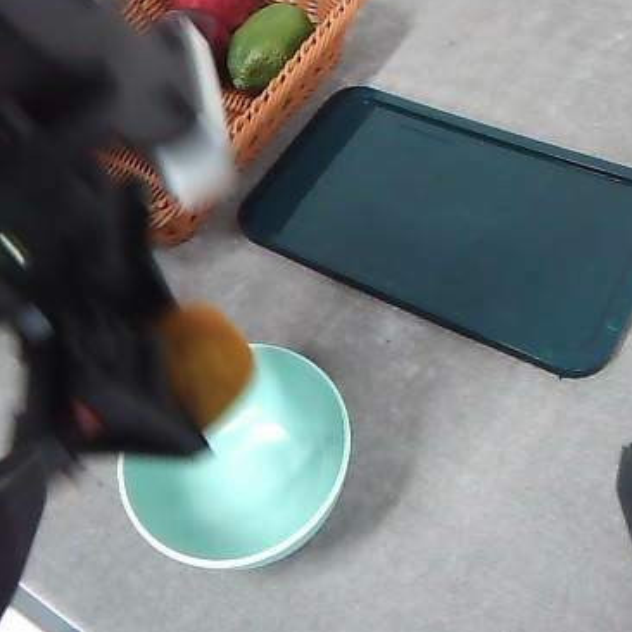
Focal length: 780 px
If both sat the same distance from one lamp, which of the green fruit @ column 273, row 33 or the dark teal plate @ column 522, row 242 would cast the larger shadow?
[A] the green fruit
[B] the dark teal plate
[B]
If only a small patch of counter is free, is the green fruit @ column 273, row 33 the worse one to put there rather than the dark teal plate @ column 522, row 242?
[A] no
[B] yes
[A]
